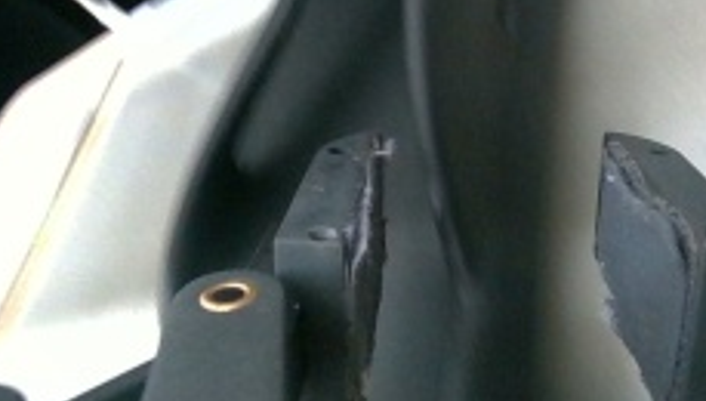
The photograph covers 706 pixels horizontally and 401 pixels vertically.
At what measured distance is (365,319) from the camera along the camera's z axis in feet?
0.28

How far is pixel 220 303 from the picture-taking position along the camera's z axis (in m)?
0.07

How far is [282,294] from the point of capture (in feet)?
0.24

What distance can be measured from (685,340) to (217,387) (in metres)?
0.05

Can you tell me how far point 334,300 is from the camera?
0.256 ft

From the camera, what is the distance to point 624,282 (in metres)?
0.09

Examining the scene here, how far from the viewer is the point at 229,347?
67mm

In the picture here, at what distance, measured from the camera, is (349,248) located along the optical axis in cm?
7.9

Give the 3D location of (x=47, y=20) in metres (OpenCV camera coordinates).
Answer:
(-0.578, -0.347, 1.323)

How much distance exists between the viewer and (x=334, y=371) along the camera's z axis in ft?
0.27

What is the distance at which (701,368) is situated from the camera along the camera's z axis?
0.07 metres

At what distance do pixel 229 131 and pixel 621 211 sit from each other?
22.1 cm

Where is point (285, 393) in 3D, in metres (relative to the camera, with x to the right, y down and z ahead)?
(-0.006, 0.017, 0.061)

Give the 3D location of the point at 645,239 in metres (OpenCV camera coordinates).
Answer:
(0.038, 0.005, 0.083)
